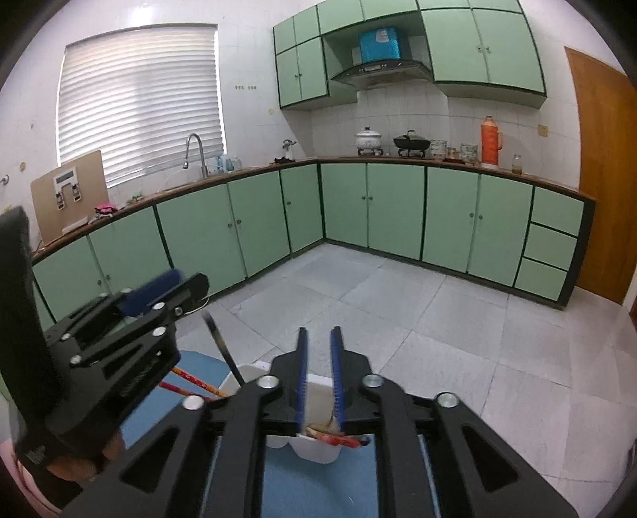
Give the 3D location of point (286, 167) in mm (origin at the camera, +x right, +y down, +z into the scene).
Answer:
(-246, -795, 1751)

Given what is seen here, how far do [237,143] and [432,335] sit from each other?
6.953 feet

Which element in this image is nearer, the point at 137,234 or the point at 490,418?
the point at 490,418

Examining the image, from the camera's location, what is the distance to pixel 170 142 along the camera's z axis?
57.23 inches

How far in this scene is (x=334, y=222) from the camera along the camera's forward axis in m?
2.159

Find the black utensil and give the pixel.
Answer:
(223, 347)

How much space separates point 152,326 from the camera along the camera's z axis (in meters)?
0.103

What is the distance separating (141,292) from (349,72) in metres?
2.090

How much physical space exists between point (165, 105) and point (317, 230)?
176.2 centimetres

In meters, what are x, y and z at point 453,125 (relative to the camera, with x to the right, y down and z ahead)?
(1.112, -1.197, 1.524)

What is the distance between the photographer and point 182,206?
1239 mm

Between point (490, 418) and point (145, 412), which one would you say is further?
point (490, 418)

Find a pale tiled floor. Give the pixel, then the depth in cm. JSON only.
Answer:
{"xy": [438, 319], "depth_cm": 122.1}

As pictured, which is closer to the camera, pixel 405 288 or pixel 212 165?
pixel 405 288

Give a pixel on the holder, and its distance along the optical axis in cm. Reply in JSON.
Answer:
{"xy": [315, 448], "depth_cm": 22.1}

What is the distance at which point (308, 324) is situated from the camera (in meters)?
1.308

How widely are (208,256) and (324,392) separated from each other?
140.8 cm

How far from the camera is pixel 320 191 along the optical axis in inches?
82.67

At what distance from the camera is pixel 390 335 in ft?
3.856

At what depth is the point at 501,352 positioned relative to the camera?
0.922 m
